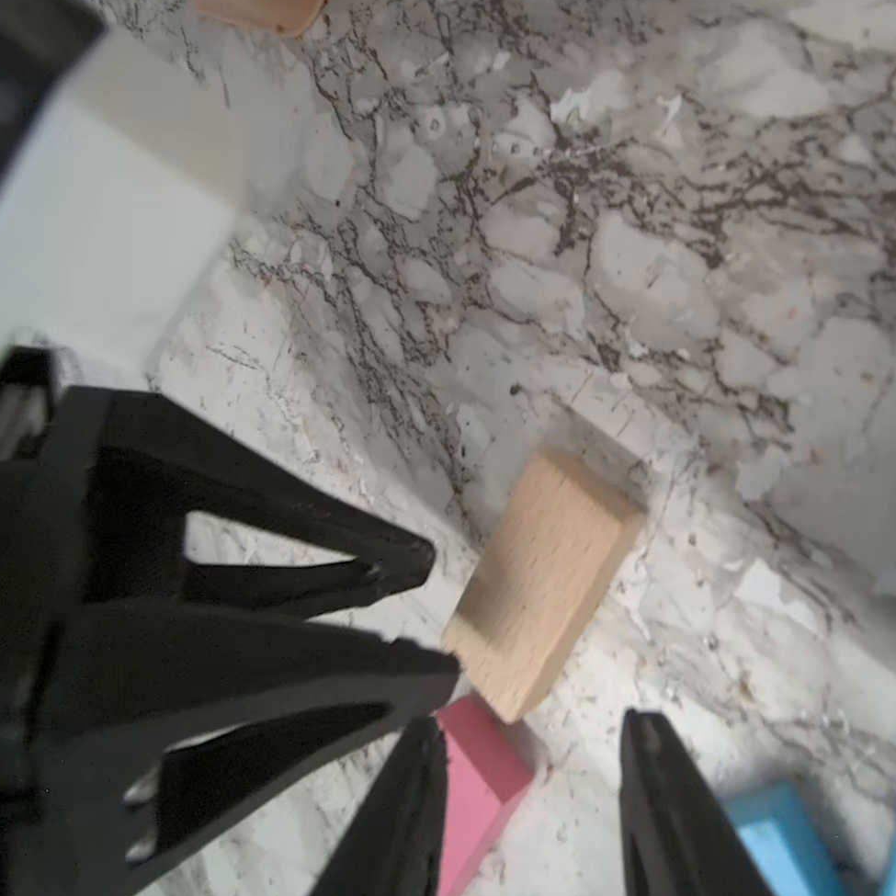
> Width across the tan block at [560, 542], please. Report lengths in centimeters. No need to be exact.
around 3 centimeters
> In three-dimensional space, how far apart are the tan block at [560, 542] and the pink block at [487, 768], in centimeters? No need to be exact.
around 6 centimeters
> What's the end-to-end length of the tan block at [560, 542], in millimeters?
around 61 millimeters
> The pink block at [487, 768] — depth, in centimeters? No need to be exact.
around 16 centimeters
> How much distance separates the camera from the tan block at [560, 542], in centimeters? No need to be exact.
around 15 centimeters
